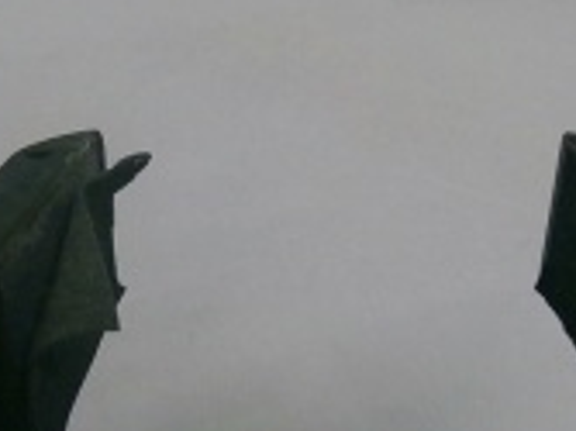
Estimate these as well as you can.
Query: nearer the camera? the spot at pixel <488, 305> or the spot at pixel <87, 63>
Use a full sentence.
Result: Of the spot at pixel <488, 305> and the spot at pixel <87, 63>, the lower depth value goes to the spot at pixel <488, 305>.
Query: Is the spot at pixel <356, 236> nearer the camera than the spot at pixel <1, 398> is? (yes/no)
Result: No
Query: How far is the spot at pixel <332, 122> from where the picture was taken? Use a full sentence.
Result: From the lens, the spot at pixel <332, 122> is about 8.6 inches away.
